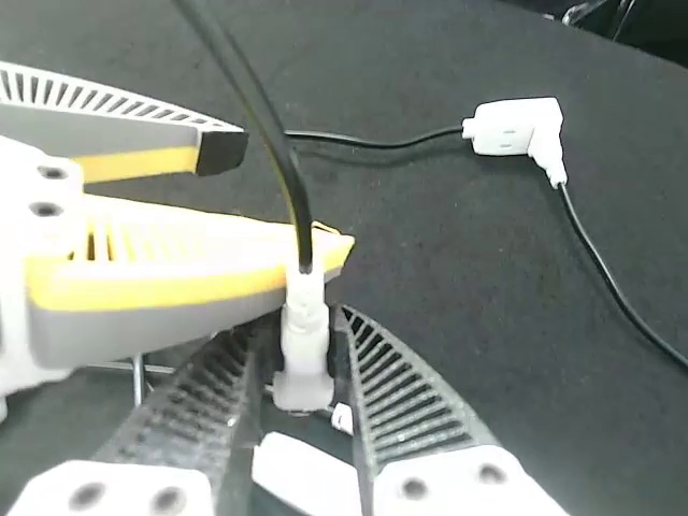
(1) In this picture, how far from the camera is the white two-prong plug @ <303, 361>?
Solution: ~4.6 in
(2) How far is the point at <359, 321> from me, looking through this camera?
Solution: ~4.9 in
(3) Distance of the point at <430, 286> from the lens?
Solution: ~10.3 in
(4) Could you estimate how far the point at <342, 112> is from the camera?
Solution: ~13.3 in
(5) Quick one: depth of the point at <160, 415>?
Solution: ~3.4 in
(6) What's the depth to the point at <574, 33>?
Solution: ~15.2 in
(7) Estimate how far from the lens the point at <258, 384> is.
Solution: ~4.1 in
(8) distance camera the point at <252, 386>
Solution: ~3.9 in
